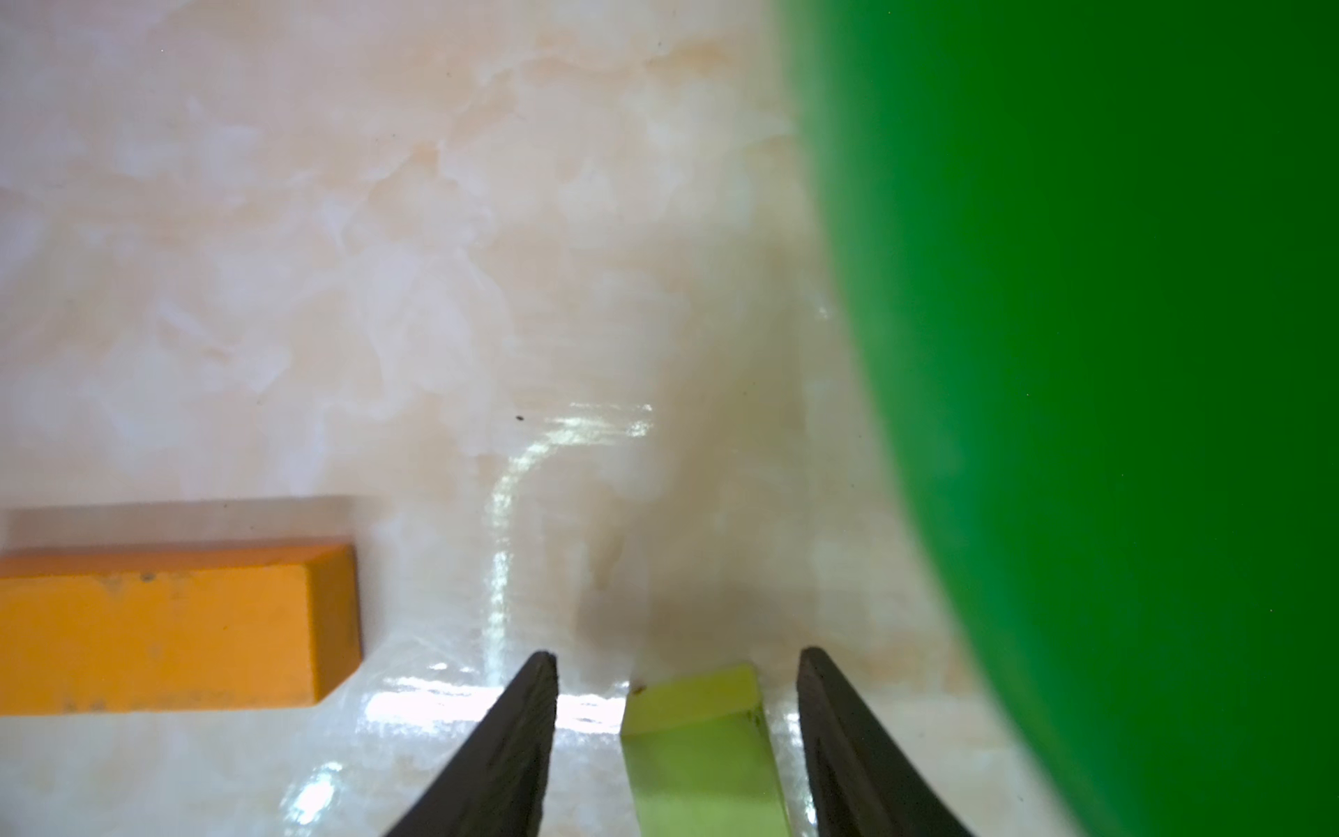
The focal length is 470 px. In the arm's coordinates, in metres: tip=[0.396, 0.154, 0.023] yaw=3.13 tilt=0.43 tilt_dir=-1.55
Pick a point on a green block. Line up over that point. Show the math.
Green block: at (699, 754)
Going straight down, the gripper lands at: (672, 639)
Gap right in the image ≈ 0.006 m
Gap up in the image ≈ -0.011 m
Image right, in the arm's axes = (cos(yaw), sin(yaw)) = (cos(3.13), sin(3.13)) = (-1.000, 0.012)
Image up, in the arm's axes = (-sin(yaw), cos(yaw)) = (-0.012, -1.000)
Move = gap right · image right + gap up · image up = 0.006 · (-1.000, 0.012) + (-0.011) · (-0.012, -1.000) = (-0.006, 0.011) m
Goal = tip + move = (0.396, 0.154) + (-0.006, 0.011) = (0.390, 0.165) m
Length of the move = √((-0.006)² + 0.011²) = 0.013 m
Lined up already (within 0.02 m)? 0.013 < 0.02, so yes
